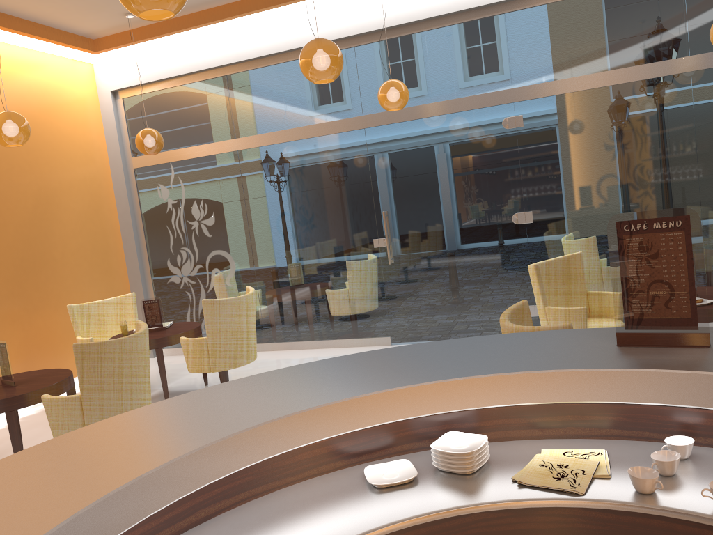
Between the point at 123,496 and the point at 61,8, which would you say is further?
the point at 61,8

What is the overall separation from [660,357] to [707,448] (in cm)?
30

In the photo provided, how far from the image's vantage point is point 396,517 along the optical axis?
162 cm

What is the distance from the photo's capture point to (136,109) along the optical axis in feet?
25.9

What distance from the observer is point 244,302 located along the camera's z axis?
5.56 meters

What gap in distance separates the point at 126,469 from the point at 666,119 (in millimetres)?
6036

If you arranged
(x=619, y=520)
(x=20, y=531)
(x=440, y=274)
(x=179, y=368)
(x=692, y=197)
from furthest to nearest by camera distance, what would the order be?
(x=179, y=368), (x=440, y=274), (x=692, y=197), (x=619, y=520), (x=20, y=531)

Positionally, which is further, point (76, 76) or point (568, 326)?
point (76, 76)

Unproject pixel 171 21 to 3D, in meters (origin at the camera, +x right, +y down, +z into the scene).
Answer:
(-2.08, -2.78, 6.96)

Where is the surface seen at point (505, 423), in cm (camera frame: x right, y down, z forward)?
(49, 51, 201)

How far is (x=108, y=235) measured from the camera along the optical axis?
789 cm

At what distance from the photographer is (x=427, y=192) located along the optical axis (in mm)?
6807

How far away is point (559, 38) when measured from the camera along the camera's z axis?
6.17m

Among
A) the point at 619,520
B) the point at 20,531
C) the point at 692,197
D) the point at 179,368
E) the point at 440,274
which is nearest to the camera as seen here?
the point at 20,531

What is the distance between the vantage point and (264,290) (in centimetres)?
763

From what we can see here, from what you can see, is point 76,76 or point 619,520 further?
point 76,76

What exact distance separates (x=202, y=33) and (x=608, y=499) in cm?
700

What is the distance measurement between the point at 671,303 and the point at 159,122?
7134mm

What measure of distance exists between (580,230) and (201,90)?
471cm

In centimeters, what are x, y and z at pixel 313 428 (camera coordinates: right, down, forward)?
(-12, 45, 172)

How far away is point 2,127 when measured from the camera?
4.96 meters

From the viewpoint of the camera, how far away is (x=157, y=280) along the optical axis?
814cm

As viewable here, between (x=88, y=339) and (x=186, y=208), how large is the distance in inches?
88.7
